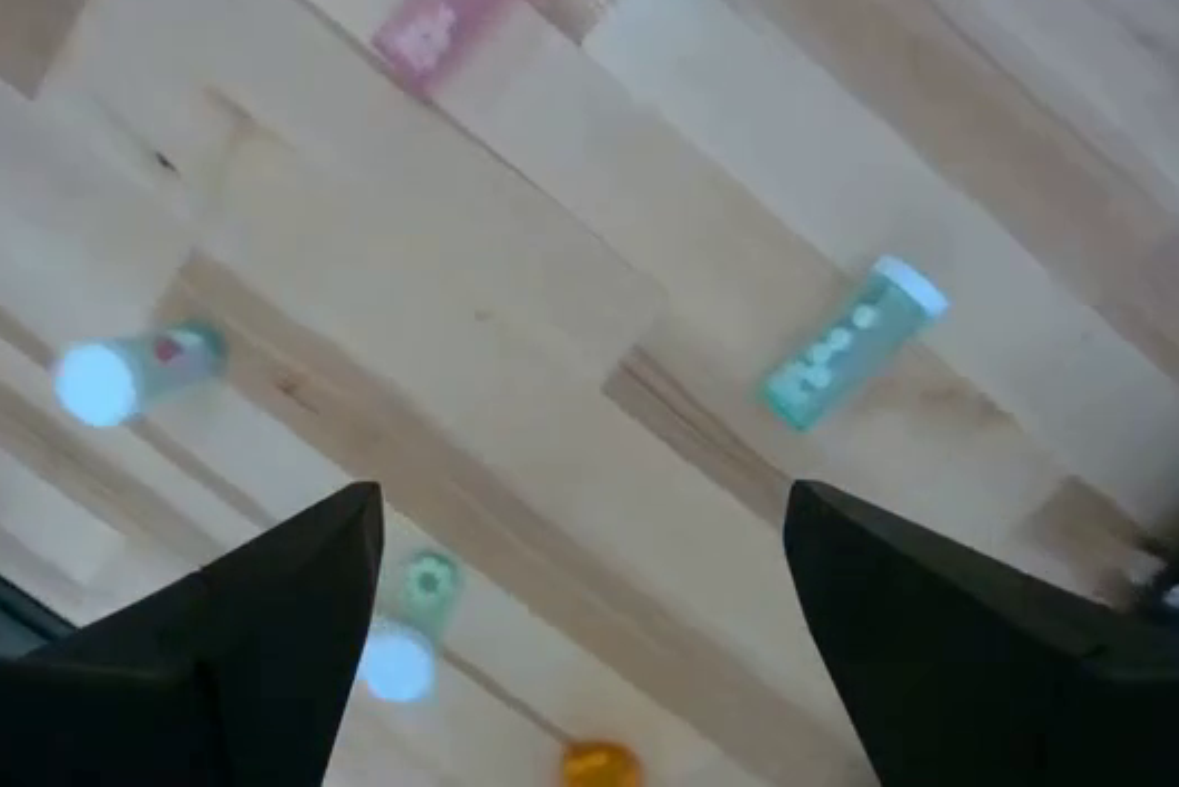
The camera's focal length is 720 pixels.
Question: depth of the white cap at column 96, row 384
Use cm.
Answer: 21.8

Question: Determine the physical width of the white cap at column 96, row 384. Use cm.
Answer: 2.5

